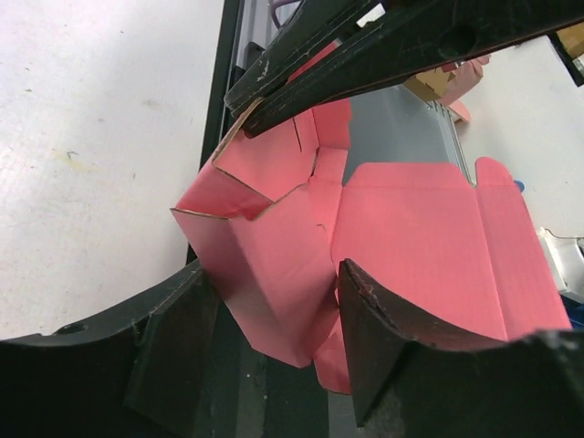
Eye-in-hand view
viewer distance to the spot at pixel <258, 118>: 13.3 centimeters
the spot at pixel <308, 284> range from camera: 13.2 centimeters
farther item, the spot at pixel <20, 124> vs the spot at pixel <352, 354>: the spot at pixel <20, 124>
